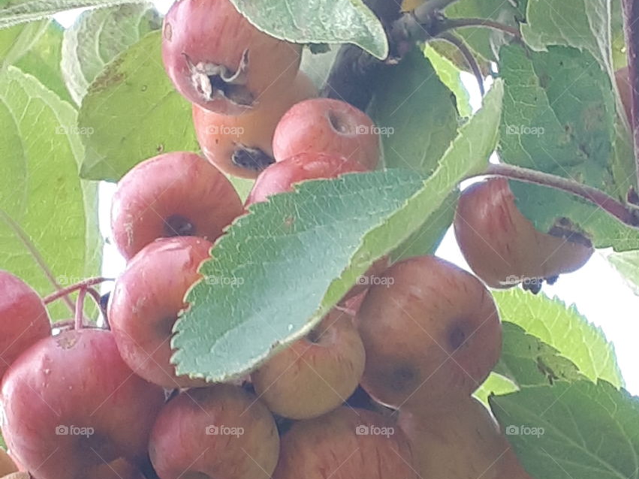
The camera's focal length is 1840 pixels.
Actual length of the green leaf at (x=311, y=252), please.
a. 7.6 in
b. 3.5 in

b

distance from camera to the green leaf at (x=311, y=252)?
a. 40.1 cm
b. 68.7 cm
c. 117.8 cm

a

